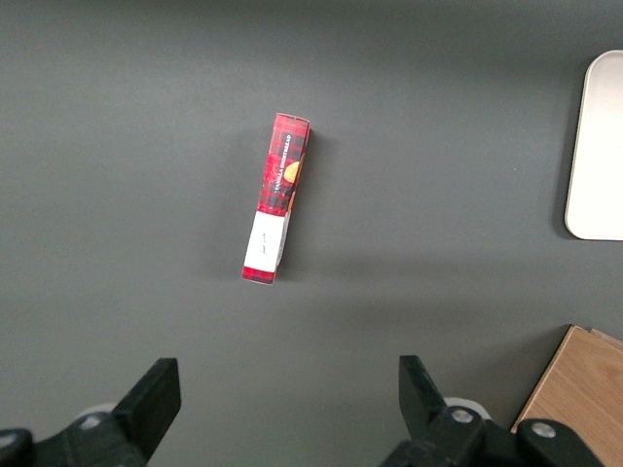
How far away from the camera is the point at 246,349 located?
58.4 cm

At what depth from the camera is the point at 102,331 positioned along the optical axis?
57.5 centimetres

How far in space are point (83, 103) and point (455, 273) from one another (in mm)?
584

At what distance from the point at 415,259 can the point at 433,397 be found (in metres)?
0.47

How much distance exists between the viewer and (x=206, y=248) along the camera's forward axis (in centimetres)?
55.5

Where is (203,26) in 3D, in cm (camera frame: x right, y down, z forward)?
(-14.7, -28.3, 50.1)

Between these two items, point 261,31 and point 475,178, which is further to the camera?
point 475,178

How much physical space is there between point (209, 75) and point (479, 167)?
400 millimetres

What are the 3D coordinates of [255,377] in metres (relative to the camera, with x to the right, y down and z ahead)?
(-0.093, 0.218, 0.594)

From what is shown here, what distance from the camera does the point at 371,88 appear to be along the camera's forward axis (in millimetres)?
519

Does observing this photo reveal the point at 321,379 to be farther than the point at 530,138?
Yes

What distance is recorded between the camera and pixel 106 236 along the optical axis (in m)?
0.55

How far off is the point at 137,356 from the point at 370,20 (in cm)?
59.9

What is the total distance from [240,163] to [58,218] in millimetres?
276

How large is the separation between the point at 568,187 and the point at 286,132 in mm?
425

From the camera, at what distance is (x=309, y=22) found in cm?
50.2

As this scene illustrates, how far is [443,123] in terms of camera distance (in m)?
0.53

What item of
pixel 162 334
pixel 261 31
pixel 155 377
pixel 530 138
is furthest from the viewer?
pixel 162 334

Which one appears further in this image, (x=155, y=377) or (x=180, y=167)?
(x=180, y=167)

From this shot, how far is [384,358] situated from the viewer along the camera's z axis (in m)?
0.59

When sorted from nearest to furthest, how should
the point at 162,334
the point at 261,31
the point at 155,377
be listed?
the point at 155,377 → the point at 261,31 → the point at 162,334

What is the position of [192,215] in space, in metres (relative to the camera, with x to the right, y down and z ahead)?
(-0.177, -0.034, 0.546)

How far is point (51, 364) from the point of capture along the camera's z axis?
58.4 cm
